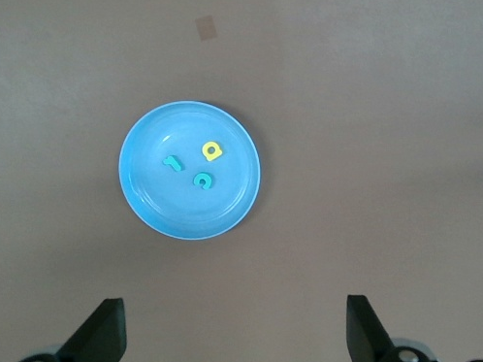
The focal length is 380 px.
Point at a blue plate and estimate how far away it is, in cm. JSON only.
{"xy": [191, 192], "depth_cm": 54.6}
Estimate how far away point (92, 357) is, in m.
0.12
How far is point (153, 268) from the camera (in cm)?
57.6
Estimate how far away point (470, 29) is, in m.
0.51
